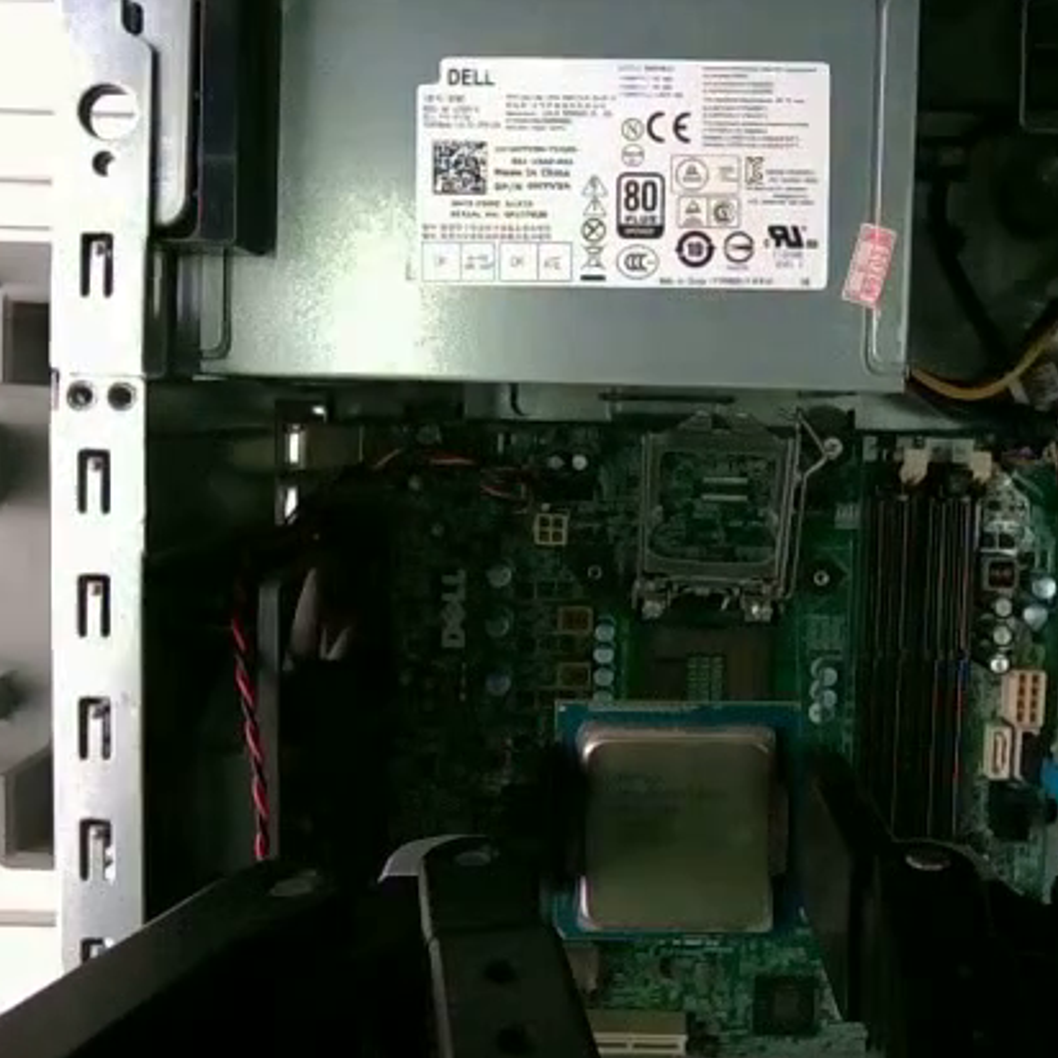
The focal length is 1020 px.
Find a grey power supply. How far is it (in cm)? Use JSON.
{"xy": [597, 175], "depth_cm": 19.1}
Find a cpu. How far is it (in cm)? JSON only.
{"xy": [676, 820], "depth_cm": 15.5}
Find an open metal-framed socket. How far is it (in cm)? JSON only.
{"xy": [715, 502], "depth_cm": 33.6}
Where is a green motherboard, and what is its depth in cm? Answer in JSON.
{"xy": [520, 602], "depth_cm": 33.7}
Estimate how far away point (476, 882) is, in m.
0.11
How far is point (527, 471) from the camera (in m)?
0.33
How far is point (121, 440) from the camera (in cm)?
17.7
